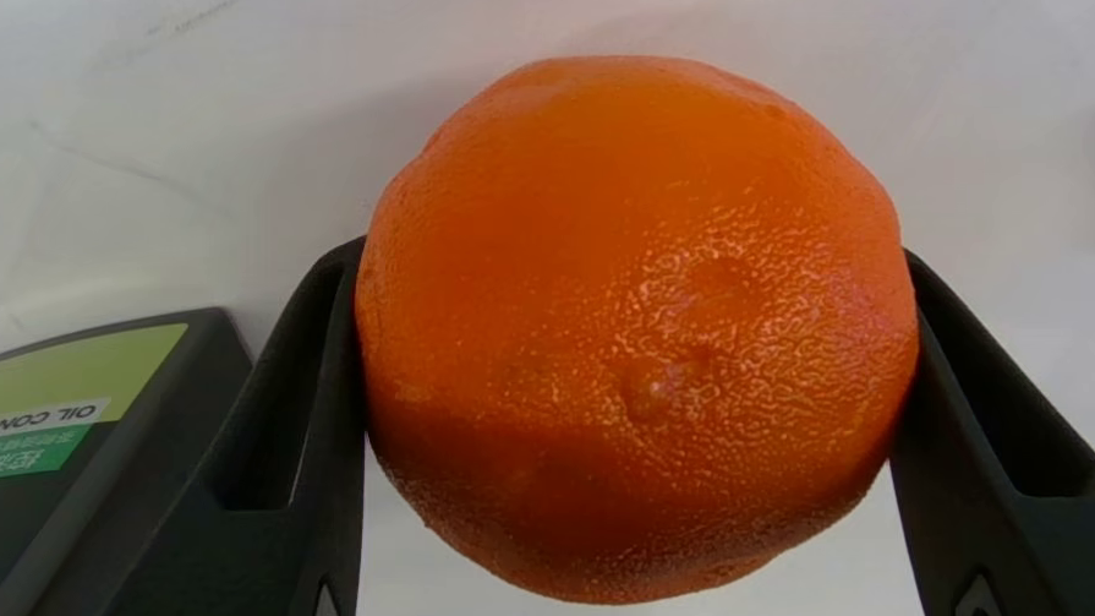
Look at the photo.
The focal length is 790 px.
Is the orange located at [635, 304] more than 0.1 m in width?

no

